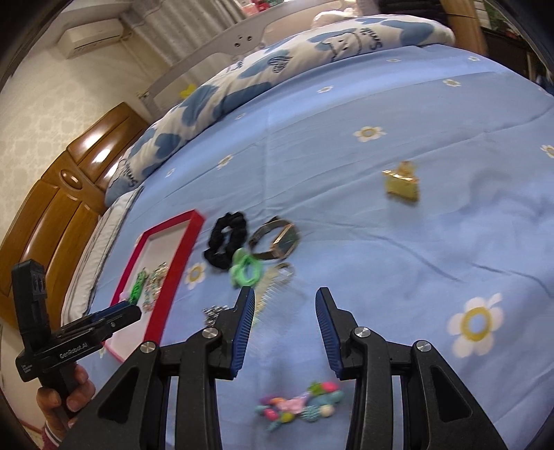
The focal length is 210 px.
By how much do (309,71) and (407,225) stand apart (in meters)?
0.739

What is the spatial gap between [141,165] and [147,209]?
15.97 inches

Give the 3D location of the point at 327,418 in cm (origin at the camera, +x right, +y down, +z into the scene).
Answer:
(3.3, 13.1, 11.1)

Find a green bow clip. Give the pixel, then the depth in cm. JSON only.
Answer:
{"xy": [246, 268], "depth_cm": 23.5}

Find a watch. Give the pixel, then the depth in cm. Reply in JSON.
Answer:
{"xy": [277, 242], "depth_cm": 22.2}

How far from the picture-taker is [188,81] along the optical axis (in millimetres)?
1177

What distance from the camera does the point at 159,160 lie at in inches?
32.31

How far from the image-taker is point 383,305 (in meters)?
0.149

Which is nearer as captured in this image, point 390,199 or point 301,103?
point 390,199

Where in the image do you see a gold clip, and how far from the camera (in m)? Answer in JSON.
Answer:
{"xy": [401, 183], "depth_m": 0.189}

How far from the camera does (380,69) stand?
1.446 ft

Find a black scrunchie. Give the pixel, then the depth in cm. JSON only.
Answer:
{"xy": [225, 238], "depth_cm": 28.4}

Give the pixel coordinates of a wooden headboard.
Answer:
(70, 207)

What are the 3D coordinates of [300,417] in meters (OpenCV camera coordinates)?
(0.014, 0.136, 0.119)

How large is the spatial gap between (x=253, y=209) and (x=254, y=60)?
85.0 cm

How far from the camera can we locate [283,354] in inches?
6.42

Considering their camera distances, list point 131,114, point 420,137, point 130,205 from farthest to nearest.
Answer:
point 131,114
point 130,205
point 420,137

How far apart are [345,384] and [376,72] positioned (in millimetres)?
700

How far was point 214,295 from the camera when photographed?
0.244m

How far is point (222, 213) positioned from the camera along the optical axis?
347 millimetres

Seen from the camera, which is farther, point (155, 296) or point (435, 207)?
point (155, 296)

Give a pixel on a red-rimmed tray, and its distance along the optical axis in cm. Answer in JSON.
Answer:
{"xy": [167, 287], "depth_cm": 27.1}

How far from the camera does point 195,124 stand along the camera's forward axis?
768 mm
